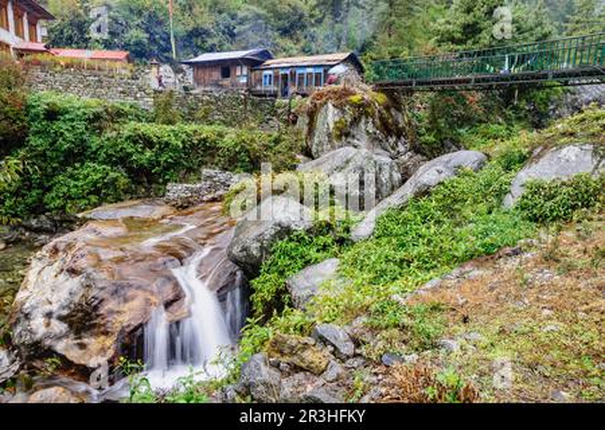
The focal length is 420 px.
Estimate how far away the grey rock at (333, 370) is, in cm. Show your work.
Endpoints: (340, 363), (327, 382)
True span ≈ 28.7 cm
Span in pixels = sqrt((340 - 327)^2 + (382 - 363)^2) = 23 px
Distance from the camera = focal length * true span / span in pixels = 420 * 28.7 / 23 = 524.1 cm
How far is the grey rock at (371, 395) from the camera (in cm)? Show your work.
Endpoints: (362, 403), (379, 388)
True span ≈ 25.6 cm
Span in pixels = sqrt((379 - 362)^2 + (403 - 388)^2) = 23 px
Distance from the camera = focal length * true span / span in pixels = 420 * 25.6 / 23 = 467.5 cm
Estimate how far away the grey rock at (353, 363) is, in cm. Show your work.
Endpoints: (344, 366), (365, 360)
True span ≈ 28.7 cm
Span in pixels = sqrt((365 - 344)^2 + (366 - 360)^2) = 22 px
Distance from the camera = focal length * true span / span in pixels = 420 * 28.7 / 22 = 547.9 cm
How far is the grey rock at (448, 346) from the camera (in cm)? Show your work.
Endpoints: (438, 345), (460, 345)
True span ≈ 29.1 cm
Span in pixels = 460 - 438 = 22 px
Distance from the camera = focal length * true span / span in pixels = 420 * 29.1 / 22 = 555.5 cm
